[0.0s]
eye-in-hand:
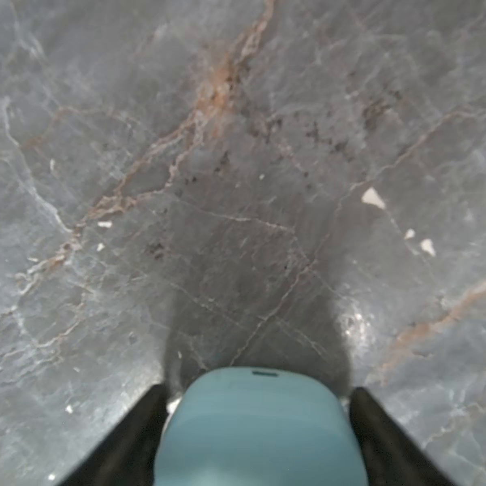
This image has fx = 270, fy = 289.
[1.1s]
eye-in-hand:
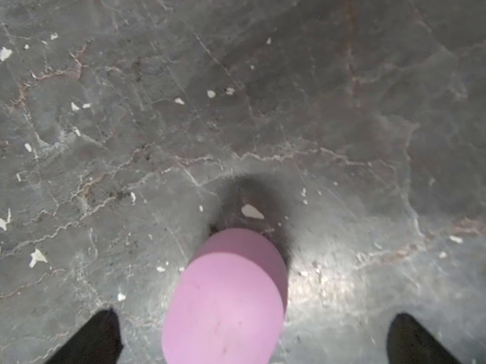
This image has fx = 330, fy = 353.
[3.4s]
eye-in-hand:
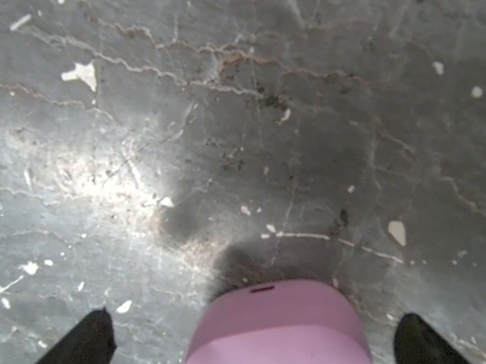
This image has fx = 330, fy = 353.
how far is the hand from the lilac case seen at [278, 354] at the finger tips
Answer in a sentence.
The distance from the fingertips to the lilac case seen at [278, 354] is 10 mm.
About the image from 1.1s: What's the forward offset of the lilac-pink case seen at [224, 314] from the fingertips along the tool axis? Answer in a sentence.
Looking down the gripper's axis, the fingertips are behind the lilac-pink case seen at [224, 314] by 17 mm.
